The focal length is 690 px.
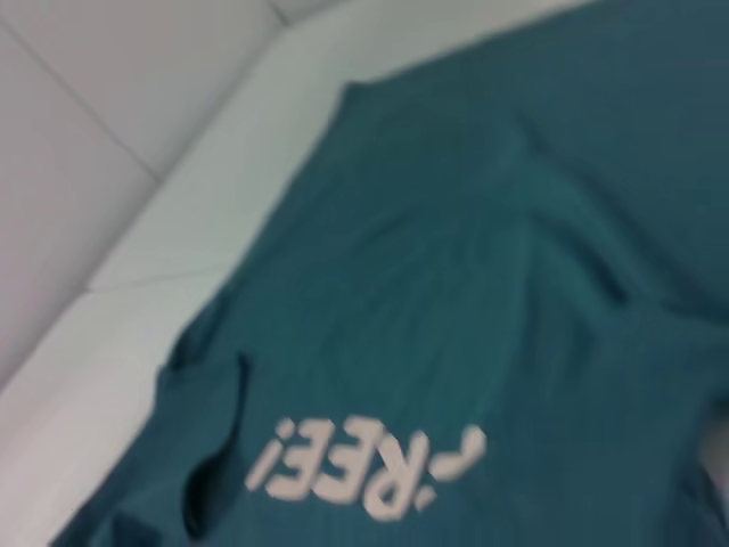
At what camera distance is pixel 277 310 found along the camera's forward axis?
0.58 m

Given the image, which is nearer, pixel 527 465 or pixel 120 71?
pixel 527 465

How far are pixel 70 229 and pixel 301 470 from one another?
662 millimetres

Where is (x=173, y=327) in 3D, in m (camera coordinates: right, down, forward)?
(-0.193, 0.050, 0.678)

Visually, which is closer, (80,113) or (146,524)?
(146,524)

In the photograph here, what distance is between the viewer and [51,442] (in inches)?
26.42

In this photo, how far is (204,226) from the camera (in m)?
0.81

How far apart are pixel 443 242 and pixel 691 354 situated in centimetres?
21.5

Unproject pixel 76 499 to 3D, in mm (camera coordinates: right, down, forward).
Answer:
(-242, 183, 573)

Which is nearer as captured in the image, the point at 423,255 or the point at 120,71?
the point at 423,255

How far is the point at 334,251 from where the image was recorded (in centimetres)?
58.7

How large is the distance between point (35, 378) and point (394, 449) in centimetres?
57.8

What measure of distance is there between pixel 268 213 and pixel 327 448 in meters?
0.36

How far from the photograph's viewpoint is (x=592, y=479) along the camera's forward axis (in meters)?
0.30

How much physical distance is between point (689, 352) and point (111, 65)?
0.91 metres

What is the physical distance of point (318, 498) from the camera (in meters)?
0.40

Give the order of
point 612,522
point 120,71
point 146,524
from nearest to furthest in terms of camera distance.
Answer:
1. point 612,522
2. point 146,524
3. point 120,71

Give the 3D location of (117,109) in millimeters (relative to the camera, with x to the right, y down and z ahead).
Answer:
(-362, -239, 995)

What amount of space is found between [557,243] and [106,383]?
472 millimetres

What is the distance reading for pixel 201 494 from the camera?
0.47 metres

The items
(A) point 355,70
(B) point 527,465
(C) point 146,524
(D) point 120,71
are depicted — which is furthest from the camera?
(D) point 120,71

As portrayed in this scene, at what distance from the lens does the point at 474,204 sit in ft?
1.67

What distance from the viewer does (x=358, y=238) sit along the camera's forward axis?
577mm
